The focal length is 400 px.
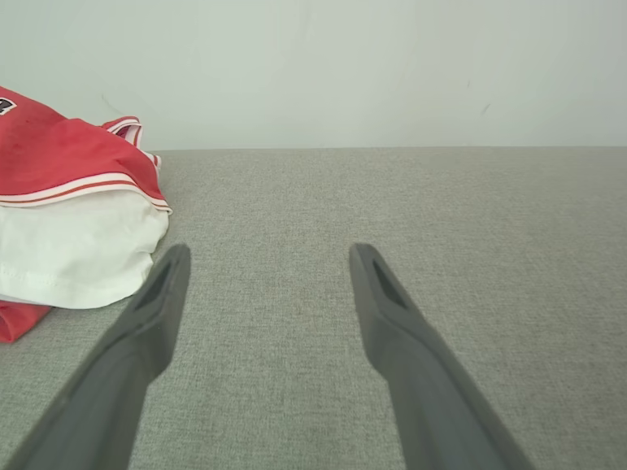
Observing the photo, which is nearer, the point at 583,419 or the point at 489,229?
the point at 583,419

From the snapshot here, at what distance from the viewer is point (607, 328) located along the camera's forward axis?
0.230 m

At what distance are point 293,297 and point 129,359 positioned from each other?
17.4 cm

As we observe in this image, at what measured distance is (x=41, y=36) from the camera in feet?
1.770

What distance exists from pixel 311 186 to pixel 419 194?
0.092 m

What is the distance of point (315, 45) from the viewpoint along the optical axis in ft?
1.850

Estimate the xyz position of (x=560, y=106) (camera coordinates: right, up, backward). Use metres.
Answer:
(0.361, 0.189, -0.616)

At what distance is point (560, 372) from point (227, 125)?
1.777ft

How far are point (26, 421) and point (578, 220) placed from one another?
1.259 feet

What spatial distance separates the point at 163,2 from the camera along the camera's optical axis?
52.8 centimetres

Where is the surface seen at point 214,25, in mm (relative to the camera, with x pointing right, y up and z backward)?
(-140, 297, -545)

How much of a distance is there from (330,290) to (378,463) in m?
0.101

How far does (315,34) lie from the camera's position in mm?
556

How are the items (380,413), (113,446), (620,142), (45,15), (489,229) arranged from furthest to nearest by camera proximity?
(620,142) > (45,15) > (489,229) > (380,413) > (113,446)

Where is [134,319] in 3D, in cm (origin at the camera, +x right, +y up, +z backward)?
(-3.7, -1.8, -7.7)

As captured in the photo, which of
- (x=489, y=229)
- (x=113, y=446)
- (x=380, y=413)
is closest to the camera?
(x=113, y=446)

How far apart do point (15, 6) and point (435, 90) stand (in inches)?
24.77

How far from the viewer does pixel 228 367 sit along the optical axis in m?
0.205

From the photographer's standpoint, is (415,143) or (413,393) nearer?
(413,393)

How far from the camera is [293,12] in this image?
542 millimetres

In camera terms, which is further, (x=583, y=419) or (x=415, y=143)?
(x=415, y=143)

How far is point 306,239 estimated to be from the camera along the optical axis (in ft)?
0.950

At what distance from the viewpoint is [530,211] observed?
32.5 centimetres
